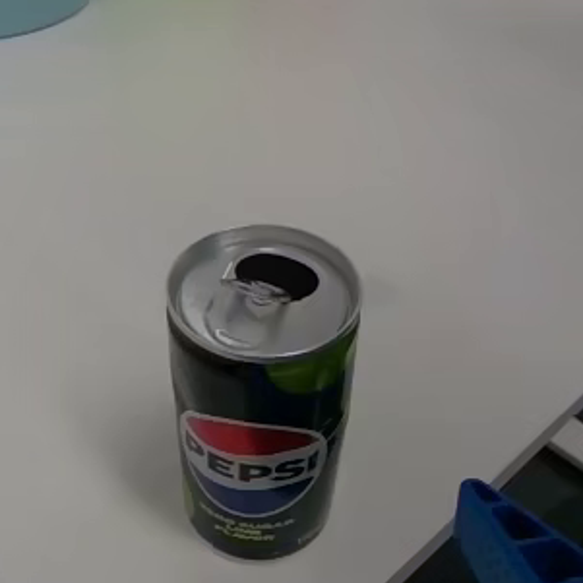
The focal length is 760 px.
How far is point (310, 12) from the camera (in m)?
0.576
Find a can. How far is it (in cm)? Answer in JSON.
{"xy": [260, 349], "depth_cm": 19.1}
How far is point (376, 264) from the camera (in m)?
0.365
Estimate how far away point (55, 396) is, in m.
0.317
